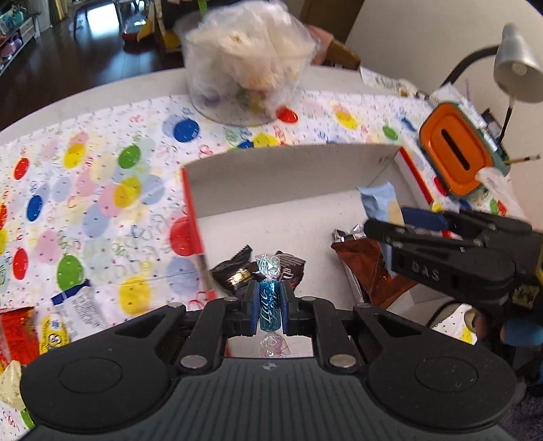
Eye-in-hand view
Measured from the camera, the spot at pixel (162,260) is 0.279m away.
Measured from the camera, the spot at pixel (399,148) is 0.297m away.
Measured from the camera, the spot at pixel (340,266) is 0.321m away.
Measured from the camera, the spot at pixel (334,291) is 0.305m away.
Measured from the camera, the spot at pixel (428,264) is 0.124m away.
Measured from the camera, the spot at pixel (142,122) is 0.358m away.
